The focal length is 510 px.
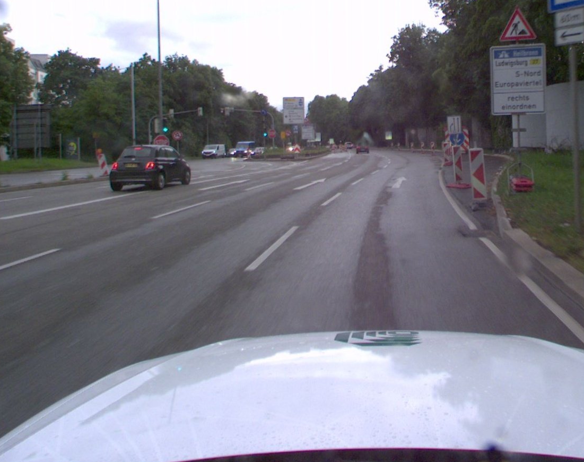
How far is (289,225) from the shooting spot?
30.0 ft

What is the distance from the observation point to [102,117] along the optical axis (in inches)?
2529

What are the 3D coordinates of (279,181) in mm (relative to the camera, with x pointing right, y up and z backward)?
(-376, 1853, -19402)

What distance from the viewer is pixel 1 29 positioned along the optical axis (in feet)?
206

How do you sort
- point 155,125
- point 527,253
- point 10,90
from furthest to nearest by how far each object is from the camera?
point 155,125, point 10,90, point 527,253

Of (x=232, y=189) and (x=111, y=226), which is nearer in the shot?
(x=111, y=226)

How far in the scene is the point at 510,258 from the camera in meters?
6.23

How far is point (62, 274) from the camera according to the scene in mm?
6564

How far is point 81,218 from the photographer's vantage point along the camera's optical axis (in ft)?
36.9

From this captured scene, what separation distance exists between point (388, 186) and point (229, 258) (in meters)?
9.67

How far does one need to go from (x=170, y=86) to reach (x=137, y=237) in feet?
251

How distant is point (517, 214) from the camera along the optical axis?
834 centimetres

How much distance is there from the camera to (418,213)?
998 centimetres

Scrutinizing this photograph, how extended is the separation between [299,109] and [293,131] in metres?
7.04

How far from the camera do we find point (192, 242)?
8186mm

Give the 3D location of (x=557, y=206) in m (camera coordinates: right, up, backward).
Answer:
(4.45, 0.36, -8.12)

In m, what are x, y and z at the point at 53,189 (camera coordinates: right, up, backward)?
(-7.95, 1.58, -19.08)

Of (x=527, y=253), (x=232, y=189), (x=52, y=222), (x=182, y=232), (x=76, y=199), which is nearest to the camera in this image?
(x=527, y=253)

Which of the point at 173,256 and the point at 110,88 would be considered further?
the point at 110,88

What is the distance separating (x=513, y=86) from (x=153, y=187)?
1124 cm

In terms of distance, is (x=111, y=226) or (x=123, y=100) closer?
(x=111, y=226)

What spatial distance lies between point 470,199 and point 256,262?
5932 millimetres

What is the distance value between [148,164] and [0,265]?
998cm
